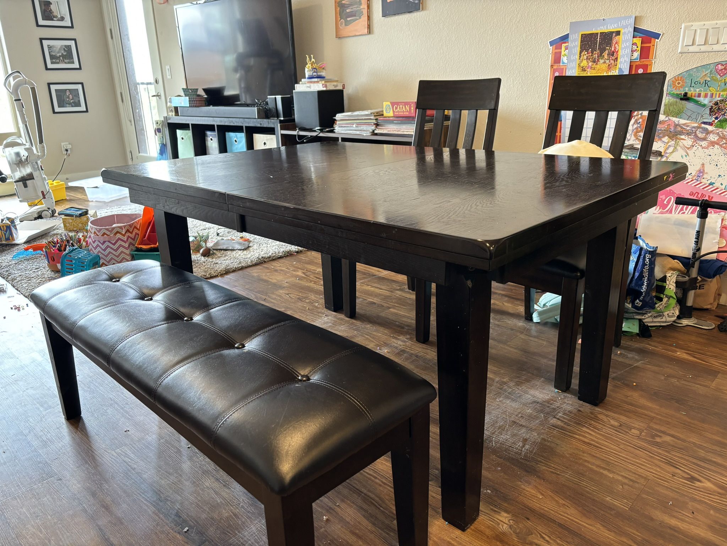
Prompt: need width of the chevron patterned basket at column 113, row 237
Use feet. Digits only.
Response: 0.9

Prompt: Please tell me how long the table top at column 411, row 190 is. Use feet. Digits only.
Response: 5.0

